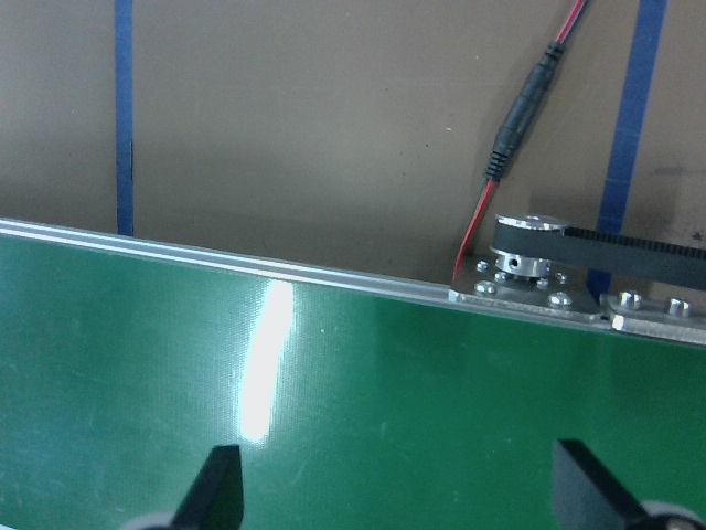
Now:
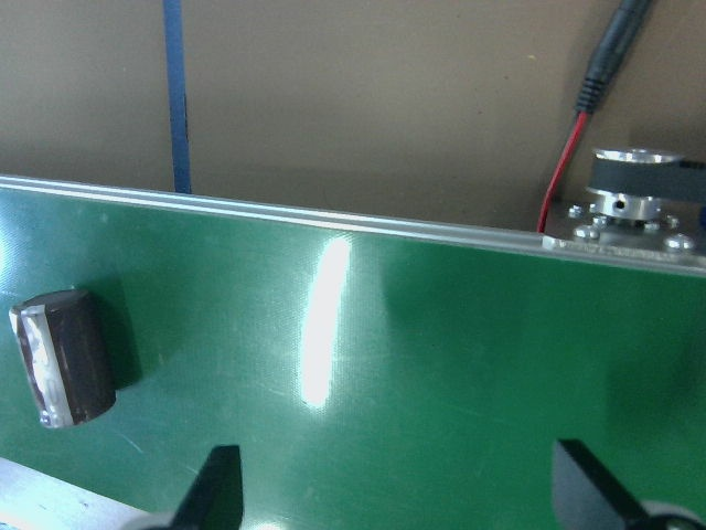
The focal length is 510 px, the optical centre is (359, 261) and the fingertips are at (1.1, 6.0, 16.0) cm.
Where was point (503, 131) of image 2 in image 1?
[424, 192]
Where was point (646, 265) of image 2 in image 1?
[531, 318]
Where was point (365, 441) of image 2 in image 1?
[308, 468]
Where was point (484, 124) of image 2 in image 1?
[408, 184]
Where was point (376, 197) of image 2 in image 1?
[311, 244]
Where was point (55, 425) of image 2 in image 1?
out of view
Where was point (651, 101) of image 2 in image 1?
[547, 172]
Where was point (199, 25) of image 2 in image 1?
[148, 78]
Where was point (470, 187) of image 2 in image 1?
[396, 239]
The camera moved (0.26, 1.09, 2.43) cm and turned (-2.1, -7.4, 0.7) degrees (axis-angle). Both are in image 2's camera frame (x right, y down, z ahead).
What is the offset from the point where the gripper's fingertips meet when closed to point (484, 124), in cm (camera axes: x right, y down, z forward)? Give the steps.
Same point in image 1: (408, 184)
Lens distortion: small
Corrected for the turn = (408, 184) rotated by (2.1, 7.4, -0.7) degrees = (475, 162)
Shift in y = 162 - 124 = 38 px
Pixels from centre = 162 - 261 = -99 px
Depth = (focal length * move down - pixels from centre * move ahead) / shift = (510 * 1.09 - (-99) * 2.43) / 38 = (555.9 - (-240.57)) / 38 = 796.47 / 38 = 21.0 cm
Right of the camera = (x - centre x) * depth / focal length = (484 - 359) * 21.0 / 510 = 5.1 cm
Down from the camera = (y - centre y) * depth / focal length = (124 - 261) * 21.0 / 510 = -5.6 cm
Offset = (right, down, depth) - fingertips = (5.1, -5.6, 21.0) - (1.1, 6.0, 16.0) = (4.0, -11.6, 5.0) cm
Between the fingers? no
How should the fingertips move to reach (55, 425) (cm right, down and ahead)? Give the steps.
Same point in image 1: out of view, so can't triangulate
Estimated depth: about 21.4 cm
Right of the camera = (x - centre x) * depth / focal length = (55 - 359) * 21.4 / 510 = -12.8 cm
Down from the camera = (y - centre y) * depth / focal length = (425 - 261) * 21.4 / 510 = 6.9 cm
Offset = (right, down, depth) - fingertips = (-12.8, 6.9, 21.4) - (1.1, 6.0, 16.0) = (-13.9, 0.9, 5.4) cm
Between the fingers? no
